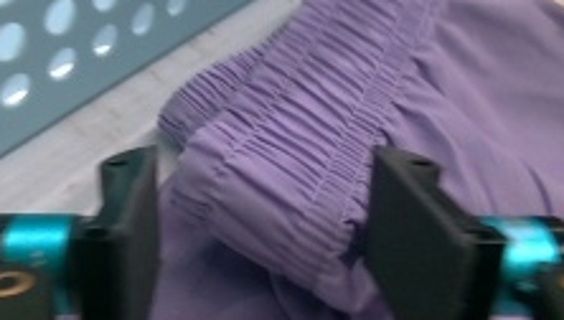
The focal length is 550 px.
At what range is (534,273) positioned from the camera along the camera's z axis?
0.08 meters

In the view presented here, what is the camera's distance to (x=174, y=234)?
132mm

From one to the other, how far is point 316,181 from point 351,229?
0.044 ft

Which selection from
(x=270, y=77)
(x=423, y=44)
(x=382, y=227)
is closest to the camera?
(x=382, y=227)

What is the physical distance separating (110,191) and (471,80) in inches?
5.03

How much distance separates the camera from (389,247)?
3.74 inches

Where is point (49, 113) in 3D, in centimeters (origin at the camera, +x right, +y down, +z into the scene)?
(-6.5, -1.3, 14.8)

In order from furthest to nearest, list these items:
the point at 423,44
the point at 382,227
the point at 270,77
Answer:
the point at 423,44 > the point at 270,77 > the point at 382,227

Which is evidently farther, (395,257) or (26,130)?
(26,130)

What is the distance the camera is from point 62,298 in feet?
0.25

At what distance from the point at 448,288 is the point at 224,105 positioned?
0.08m

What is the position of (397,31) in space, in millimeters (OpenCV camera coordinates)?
(34, -38, 171)

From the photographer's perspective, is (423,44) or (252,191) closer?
(252,191)

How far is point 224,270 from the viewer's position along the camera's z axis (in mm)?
129

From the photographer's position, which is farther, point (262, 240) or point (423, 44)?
point (423, 44)

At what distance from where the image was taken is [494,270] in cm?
7.6

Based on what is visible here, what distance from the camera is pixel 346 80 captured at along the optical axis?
0.15m

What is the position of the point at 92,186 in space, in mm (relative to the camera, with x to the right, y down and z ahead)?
(-52, 7, 146)

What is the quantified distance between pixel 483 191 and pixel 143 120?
0.317ft

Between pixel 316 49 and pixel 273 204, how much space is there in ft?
0.21

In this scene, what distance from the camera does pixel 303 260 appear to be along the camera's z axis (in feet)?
0.34

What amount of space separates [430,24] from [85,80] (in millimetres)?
106

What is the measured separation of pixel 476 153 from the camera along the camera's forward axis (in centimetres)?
14.3
